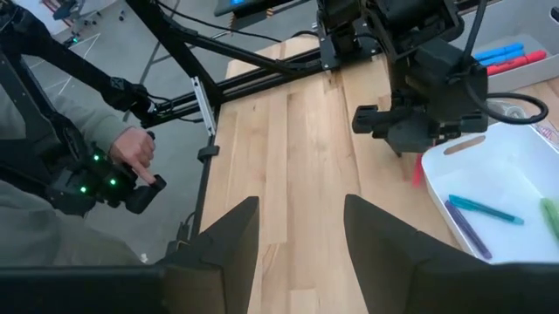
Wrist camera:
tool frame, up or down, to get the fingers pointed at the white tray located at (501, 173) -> For pointing at the white tray located at (501, 173), the required vertical shift in the gripper frame is down.
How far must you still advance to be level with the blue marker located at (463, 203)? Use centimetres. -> 26.6 cm ahead.
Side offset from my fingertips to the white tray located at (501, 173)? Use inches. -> 12.7 in to the right.
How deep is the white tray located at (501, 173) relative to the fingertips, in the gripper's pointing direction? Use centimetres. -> I'd say 28.6 cm.
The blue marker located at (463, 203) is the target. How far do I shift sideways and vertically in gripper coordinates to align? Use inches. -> Shift 10.3 in to the right and 5.9 in down.
